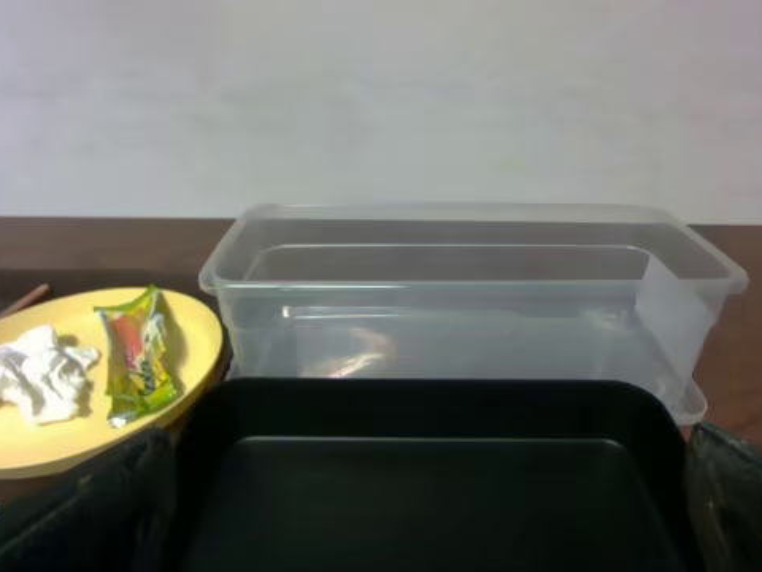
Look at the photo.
To center on the yellow plate at [8, 450], the arm must translate left.
Moving straight along its axis, the tool tip reaches the level of the yellow plate at [8, 450] after 0.159 m.
